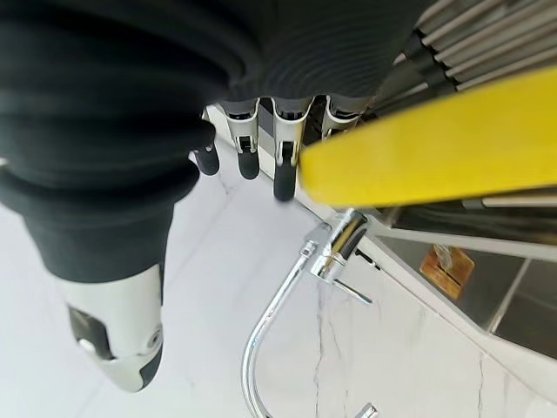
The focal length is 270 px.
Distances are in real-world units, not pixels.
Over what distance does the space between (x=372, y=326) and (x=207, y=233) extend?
407 millimetres

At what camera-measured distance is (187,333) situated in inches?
17.12

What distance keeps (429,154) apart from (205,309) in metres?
0.407

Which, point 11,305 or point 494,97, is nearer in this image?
point 494,97

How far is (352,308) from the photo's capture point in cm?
55.6

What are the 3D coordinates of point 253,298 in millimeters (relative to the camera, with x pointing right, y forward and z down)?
(-22, 474, 128)

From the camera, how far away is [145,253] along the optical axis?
0.197 ft

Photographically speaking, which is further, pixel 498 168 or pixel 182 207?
pixel 182 207

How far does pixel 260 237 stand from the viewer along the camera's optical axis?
0.466 meters

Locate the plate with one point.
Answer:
(434,157)

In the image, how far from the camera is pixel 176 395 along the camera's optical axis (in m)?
0.436

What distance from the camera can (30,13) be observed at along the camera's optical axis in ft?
0.110

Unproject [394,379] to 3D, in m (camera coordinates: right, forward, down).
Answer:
(0.293, 0.628, 0.354)

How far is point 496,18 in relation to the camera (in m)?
0.149

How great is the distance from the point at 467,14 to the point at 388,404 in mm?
737

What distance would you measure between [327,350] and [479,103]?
1.760 ft

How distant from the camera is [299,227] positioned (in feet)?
1.612

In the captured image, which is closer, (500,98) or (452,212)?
(500,98)
